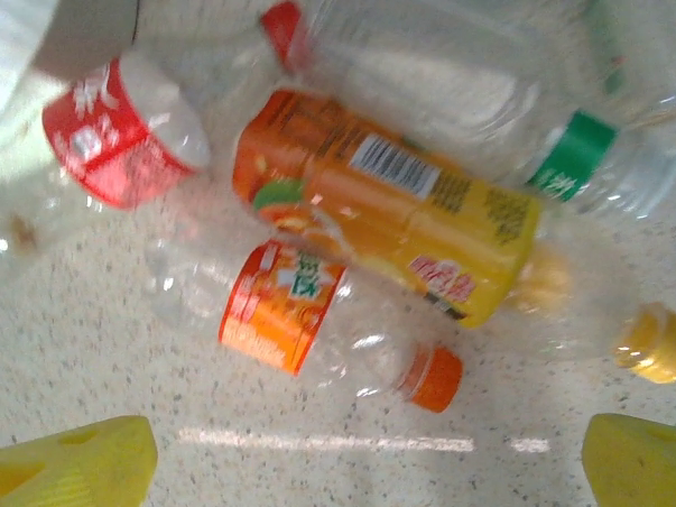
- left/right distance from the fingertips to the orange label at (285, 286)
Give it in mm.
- Left: 34 mm
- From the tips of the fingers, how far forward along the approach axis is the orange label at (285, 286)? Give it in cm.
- Roughly 10.0 cm
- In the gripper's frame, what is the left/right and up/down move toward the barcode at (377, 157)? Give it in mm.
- Right: 5 mm / up: 36 mm
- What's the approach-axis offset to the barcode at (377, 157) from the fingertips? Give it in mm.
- Roughly 111 mm
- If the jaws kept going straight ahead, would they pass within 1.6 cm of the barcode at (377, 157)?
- No
